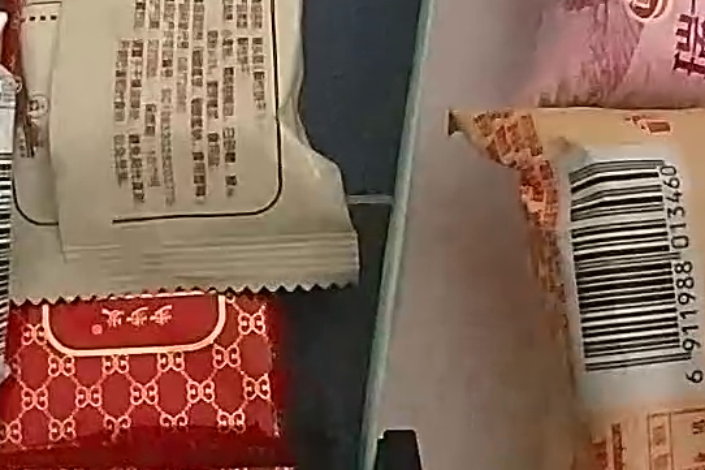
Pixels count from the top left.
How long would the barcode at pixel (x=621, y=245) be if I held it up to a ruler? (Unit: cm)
3
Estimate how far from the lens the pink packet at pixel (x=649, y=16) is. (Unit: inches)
5
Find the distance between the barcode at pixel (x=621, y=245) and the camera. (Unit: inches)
4
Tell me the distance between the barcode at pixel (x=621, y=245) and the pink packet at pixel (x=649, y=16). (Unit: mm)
50
